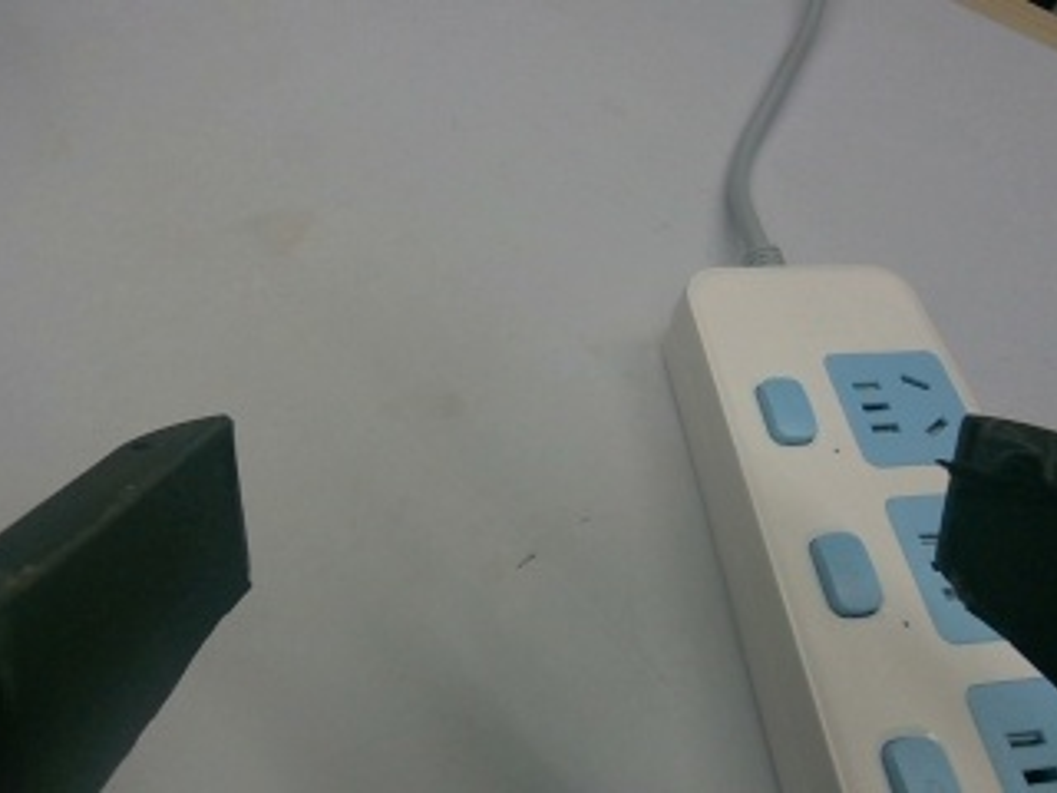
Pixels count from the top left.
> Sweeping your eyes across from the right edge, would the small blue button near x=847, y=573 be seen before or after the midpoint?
before
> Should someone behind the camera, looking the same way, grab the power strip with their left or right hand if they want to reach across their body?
left
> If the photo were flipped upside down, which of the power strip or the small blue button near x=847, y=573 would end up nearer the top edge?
the small blue button
